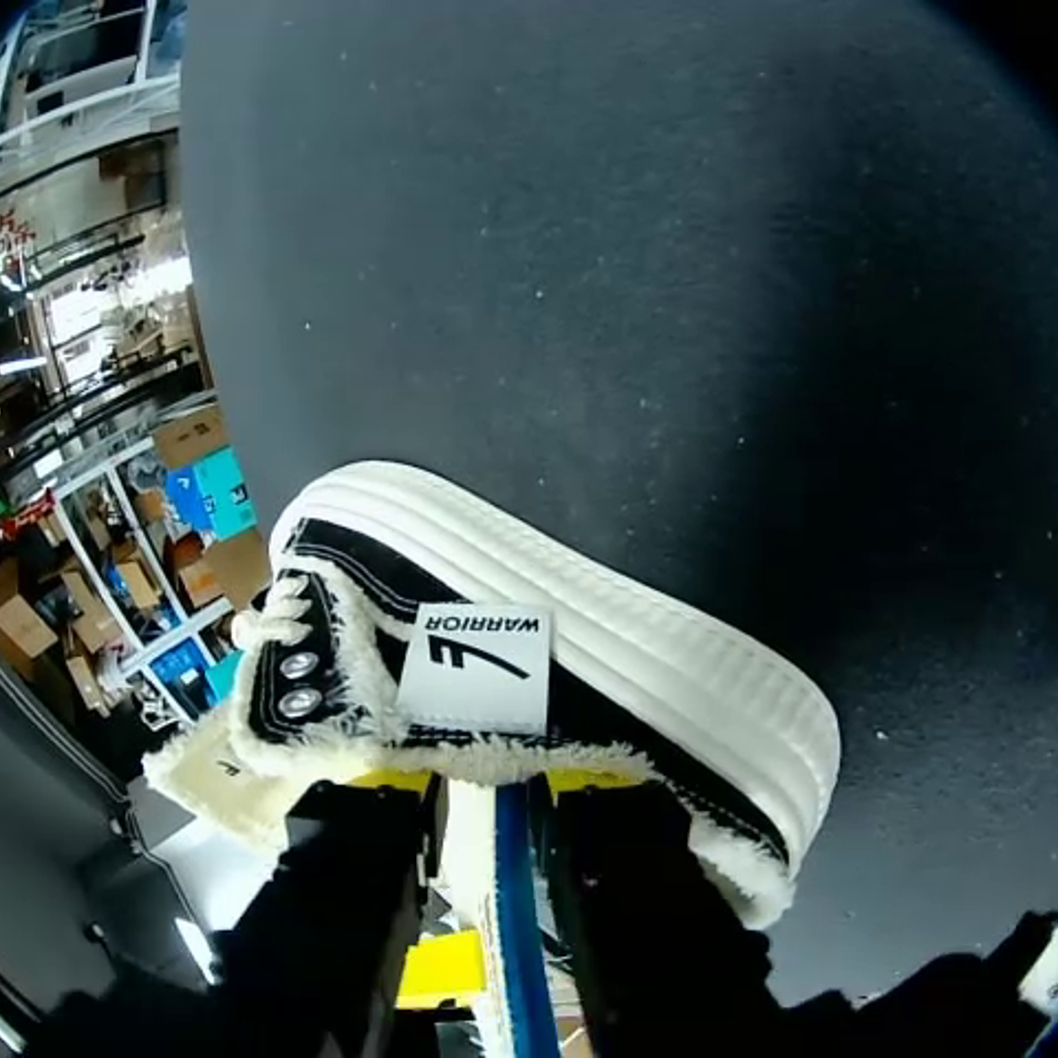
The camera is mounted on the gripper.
For the white label, the width is 3.4 centimetres.
The picture puts the white label at a depth of 10.6 centimetres.
